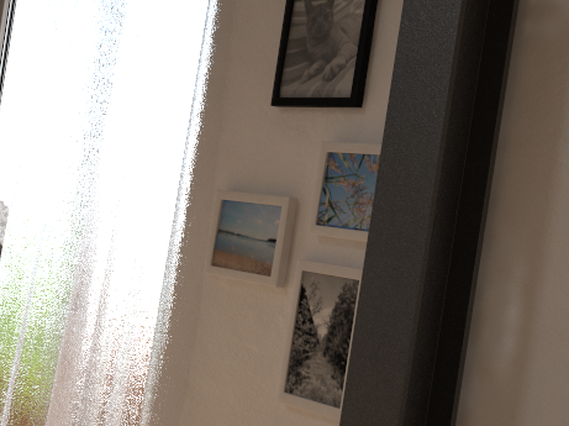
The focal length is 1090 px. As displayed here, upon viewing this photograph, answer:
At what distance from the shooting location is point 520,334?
1744 millimetres

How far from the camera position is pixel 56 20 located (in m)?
2.83

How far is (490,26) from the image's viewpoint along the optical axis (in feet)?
5.98

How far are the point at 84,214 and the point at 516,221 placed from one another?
1.31m

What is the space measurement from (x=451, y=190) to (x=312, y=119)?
49cm

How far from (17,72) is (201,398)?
41.9 inches

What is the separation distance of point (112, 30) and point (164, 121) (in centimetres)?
37

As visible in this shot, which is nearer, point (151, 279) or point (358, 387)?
point (358, 387)

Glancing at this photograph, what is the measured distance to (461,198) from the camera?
5.97ft

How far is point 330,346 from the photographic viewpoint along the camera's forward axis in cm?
206

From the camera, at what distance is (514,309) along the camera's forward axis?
1.76m

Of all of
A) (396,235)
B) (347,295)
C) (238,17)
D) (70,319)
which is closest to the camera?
(396,235)

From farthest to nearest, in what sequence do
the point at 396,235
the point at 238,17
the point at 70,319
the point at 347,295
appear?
the point at 70,319 > the point at 238,17 > the point at 347,295 > the point at 396,235

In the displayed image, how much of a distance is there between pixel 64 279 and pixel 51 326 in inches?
4.7

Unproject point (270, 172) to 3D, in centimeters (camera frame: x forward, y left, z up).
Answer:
(230, 3, 8)

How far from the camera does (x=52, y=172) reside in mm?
2761

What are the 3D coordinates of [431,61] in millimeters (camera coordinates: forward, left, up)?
(1743, -235, 243)

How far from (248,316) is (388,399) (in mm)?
630

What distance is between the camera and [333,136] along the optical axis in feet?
7.09

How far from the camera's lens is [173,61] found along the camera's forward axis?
2547 mm

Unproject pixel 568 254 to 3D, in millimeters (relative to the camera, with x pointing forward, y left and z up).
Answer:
(1693, -448, -66)

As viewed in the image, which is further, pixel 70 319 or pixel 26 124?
pixel 26 124
